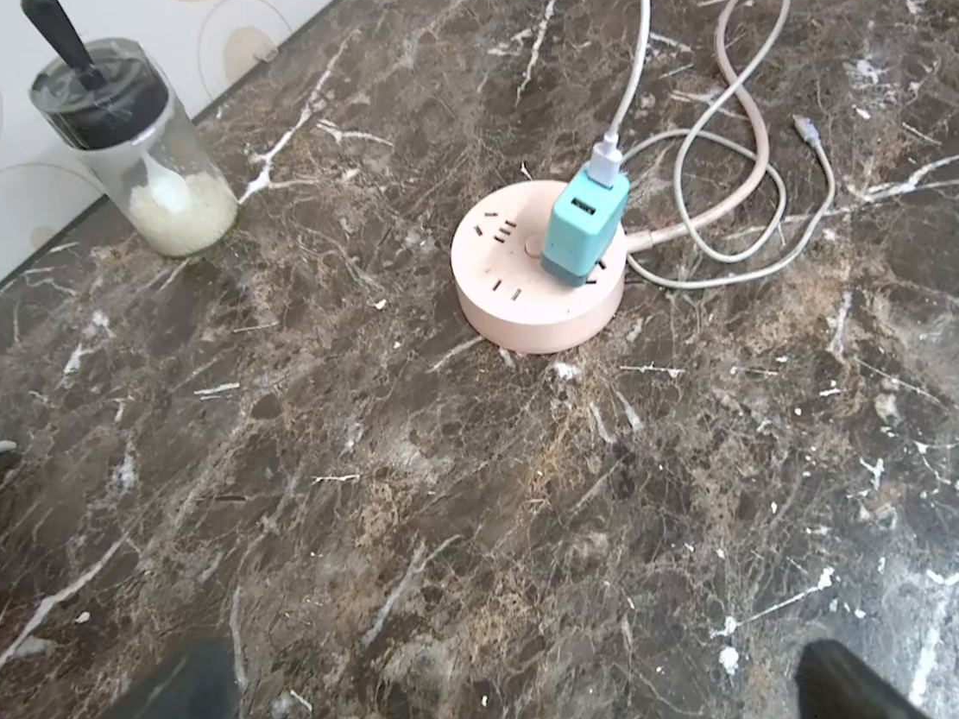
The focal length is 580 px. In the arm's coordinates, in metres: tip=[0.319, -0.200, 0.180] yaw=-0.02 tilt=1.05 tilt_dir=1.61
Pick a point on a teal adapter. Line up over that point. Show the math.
Teal adapter: at (589, 208)
Spot straight below the gripper: (556, 714)
Gap right in the image ~ 0.027 m
Gap up in the image ~ 0.190 m
Image right, in the arm's axes = (cos(yaw), sin(yaw)) = (cos(-0.02), sin(-0.02)) = (1.000, -0.020)
Image up, in the arm's axes = (-sin(yaw), cos(yaw)) = (0.020, 1.000)
Move = gap right * image right + gap up * image up = 0.027 * (1.000, -0.020) + 0.190 * (0.020, 1.000) = (0.031, 0.189) m
Goal = tip + move = (0.319, -0.200) + (0.031, 0.189) = (0.350, -0.011) m
Length of the move = sqrt(0.031**2 + 0.189**2) = 0.192 m
Lined up before the move (within 0.02 m)? 0.192 >= 0.02, so no
